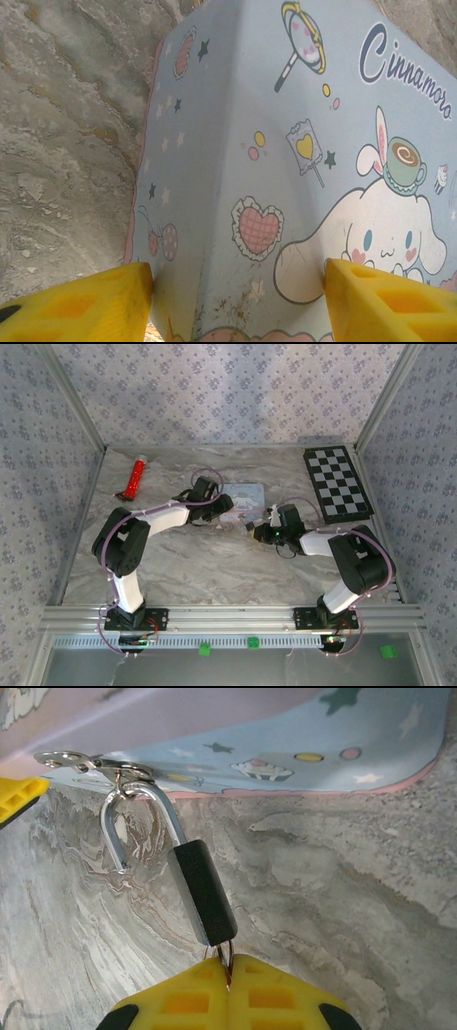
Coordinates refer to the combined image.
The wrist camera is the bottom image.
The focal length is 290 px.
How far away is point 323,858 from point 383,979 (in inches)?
1.56

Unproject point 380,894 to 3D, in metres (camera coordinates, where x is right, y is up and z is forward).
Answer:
(0.044, -0.010, 0.085)

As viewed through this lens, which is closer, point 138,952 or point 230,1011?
point 230,1011

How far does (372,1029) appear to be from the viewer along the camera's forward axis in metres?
0.084

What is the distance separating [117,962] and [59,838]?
15.0cm

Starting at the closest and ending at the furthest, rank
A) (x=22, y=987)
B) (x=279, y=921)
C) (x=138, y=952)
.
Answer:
1. (x=279, y=921)
2. (x=138, y=952)
3. (x=22, y=987)

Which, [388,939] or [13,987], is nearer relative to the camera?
[388,939]

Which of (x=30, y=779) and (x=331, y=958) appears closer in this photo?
(x=331, y=958)

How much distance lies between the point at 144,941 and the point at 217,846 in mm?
76

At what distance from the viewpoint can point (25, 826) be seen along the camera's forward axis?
1.166ft

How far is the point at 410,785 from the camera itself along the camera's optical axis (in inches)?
3.20

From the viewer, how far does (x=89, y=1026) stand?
0.679ft

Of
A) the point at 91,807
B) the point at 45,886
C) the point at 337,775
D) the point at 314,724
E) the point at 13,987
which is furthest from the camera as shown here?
the point at 13,987

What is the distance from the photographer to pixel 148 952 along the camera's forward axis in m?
0.162

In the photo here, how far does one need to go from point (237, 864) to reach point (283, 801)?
32 millimetres

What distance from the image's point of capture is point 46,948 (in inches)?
11.07

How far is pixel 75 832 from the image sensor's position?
0.244m

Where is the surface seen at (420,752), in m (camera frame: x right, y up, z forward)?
(0.047, 0.026, 0.072)

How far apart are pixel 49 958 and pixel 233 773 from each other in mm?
276

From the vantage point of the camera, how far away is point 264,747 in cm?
6.5

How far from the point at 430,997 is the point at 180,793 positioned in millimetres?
122

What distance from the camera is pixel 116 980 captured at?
7.26 inches

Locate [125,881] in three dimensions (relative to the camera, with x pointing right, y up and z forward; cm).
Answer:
(-6.5, -1.4, 18.4)
